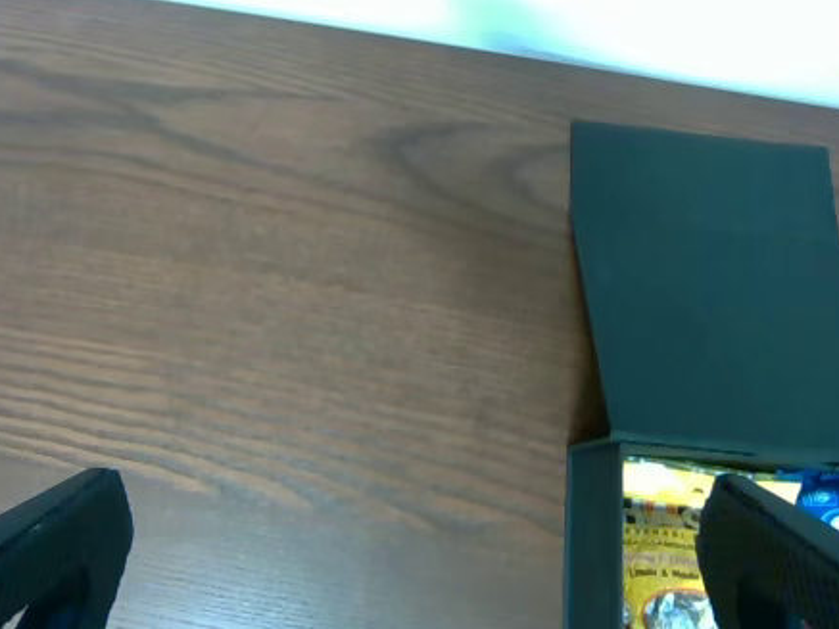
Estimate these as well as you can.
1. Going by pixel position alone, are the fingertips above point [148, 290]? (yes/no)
no
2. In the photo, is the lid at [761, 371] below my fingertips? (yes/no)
no
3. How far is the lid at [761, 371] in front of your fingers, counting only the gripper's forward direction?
23.4cm
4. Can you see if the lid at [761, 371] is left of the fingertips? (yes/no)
no
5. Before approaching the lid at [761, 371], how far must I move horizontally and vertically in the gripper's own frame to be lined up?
right 20.6cm, down 13.4cm
